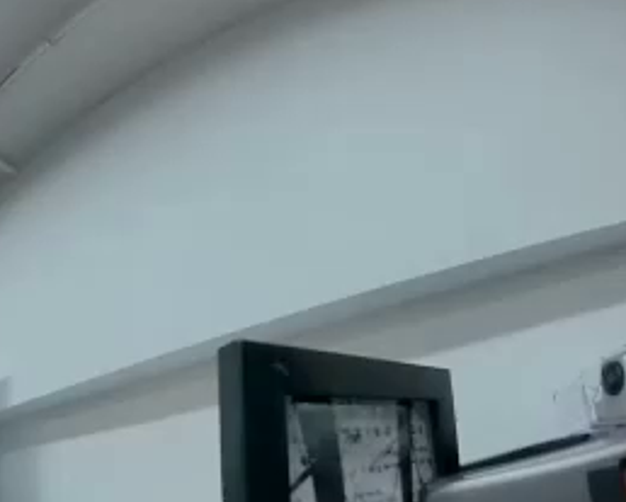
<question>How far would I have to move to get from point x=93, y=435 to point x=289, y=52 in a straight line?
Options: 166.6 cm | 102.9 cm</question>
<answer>166.6 cm</answer>
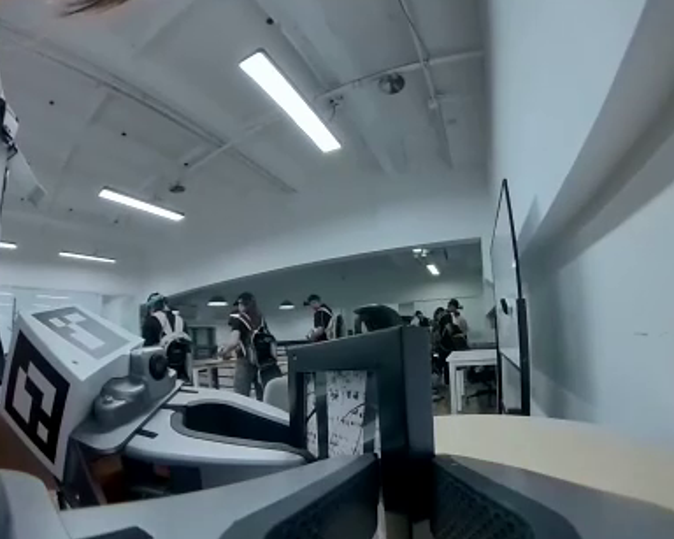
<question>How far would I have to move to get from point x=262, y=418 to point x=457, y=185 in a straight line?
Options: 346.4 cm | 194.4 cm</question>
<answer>346.4 cm</answer>
